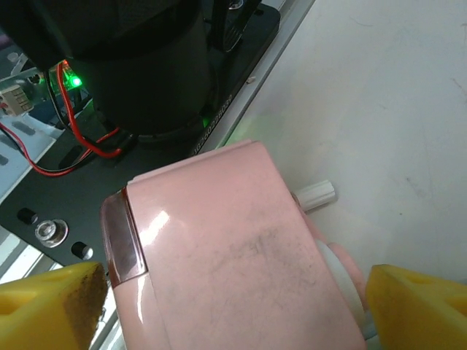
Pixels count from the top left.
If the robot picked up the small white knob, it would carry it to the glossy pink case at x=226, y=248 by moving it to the left in the frame.
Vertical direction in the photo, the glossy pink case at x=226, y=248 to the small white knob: up.
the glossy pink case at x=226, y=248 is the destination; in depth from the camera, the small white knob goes closer
